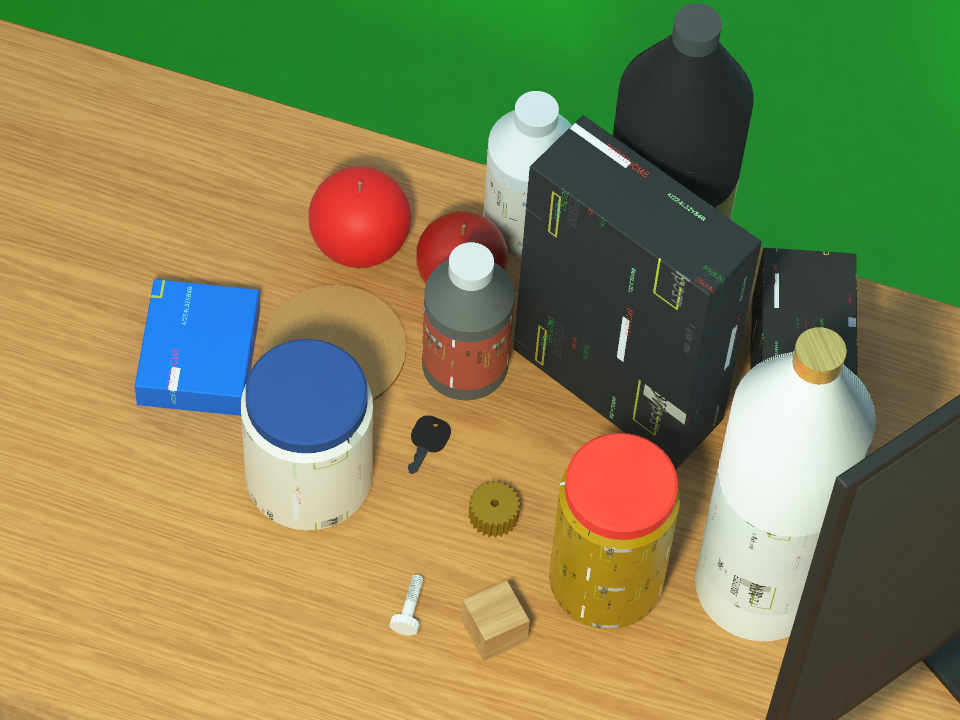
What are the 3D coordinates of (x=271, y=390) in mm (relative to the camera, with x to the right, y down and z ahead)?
(-136, 20, 1962)

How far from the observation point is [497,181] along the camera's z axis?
210.0 centimetres

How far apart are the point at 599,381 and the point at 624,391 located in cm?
2.4

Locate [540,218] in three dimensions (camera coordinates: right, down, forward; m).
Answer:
(0.039, -0.092, 1.964)

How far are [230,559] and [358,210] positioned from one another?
262 mm

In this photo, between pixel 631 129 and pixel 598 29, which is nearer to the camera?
pixel 631 129

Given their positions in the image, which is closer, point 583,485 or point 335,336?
point 583,485

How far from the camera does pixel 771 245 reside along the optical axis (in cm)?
319.3

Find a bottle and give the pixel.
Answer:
(779, 483)

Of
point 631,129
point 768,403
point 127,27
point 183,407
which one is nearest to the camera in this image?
point 768,403

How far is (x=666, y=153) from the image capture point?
1.940m

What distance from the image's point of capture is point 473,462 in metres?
2.079

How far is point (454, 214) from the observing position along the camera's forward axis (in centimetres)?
211.6

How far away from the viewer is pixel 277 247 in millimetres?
2161

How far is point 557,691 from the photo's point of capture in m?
1.995

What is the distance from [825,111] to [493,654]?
4.632 ft

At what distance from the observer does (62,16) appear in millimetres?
3311

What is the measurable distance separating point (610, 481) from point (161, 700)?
1.096 ft
